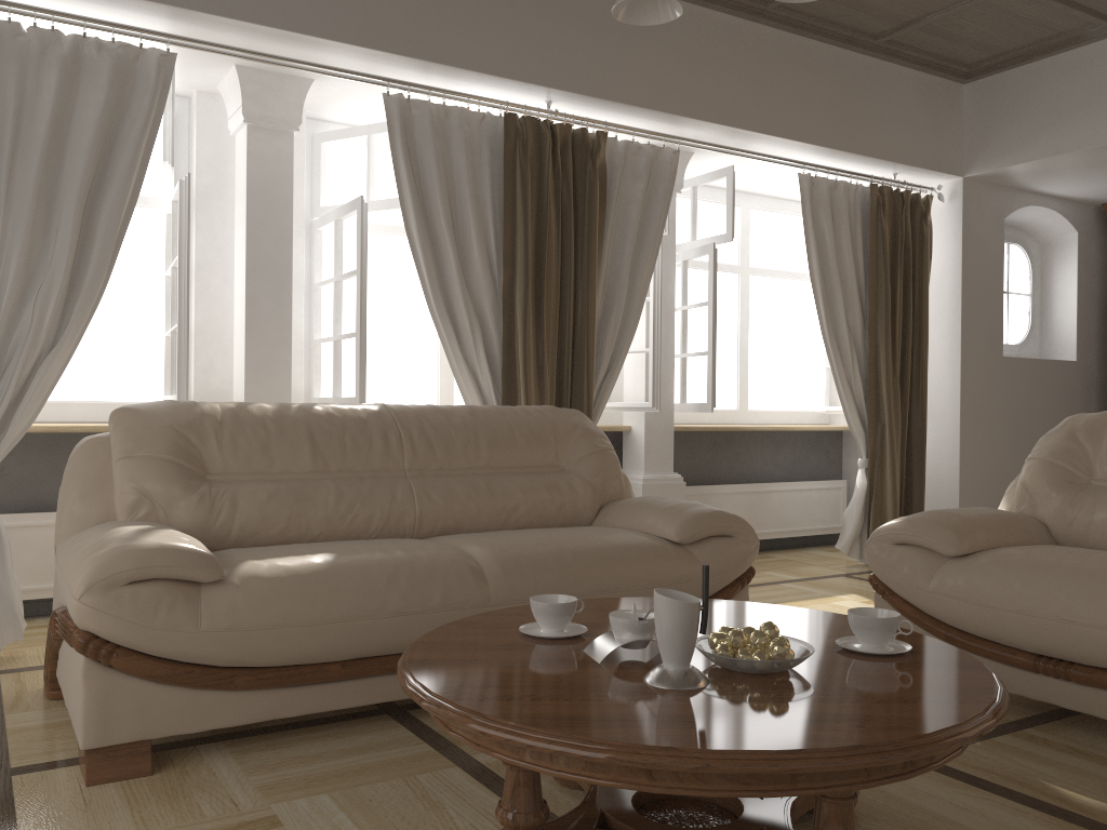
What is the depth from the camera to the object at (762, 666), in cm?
183.6
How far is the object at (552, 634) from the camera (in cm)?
208.8
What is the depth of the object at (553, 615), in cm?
209.3
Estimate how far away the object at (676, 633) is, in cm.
172.9
